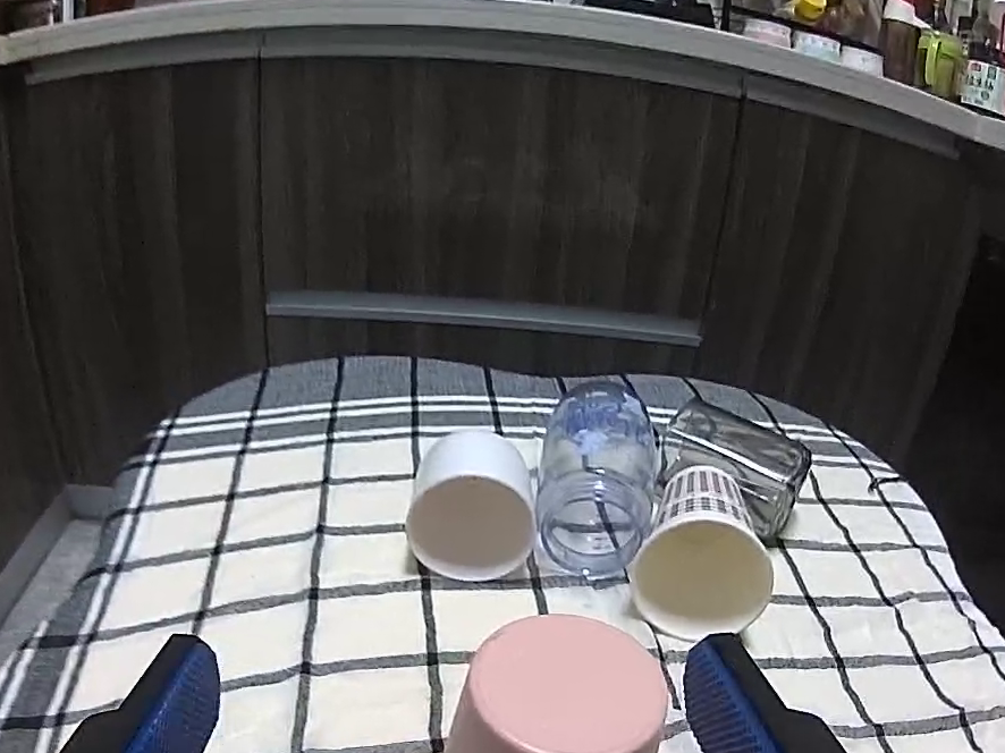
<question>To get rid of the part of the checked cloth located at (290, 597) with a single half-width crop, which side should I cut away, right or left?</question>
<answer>left</answer>
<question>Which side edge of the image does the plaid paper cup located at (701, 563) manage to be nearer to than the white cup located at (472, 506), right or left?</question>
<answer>right</answer>
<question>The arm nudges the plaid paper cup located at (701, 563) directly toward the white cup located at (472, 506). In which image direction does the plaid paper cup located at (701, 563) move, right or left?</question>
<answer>left</answer>
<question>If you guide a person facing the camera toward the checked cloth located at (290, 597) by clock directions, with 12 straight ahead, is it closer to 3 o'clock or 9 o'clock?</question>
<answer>3 o'clock</answer>
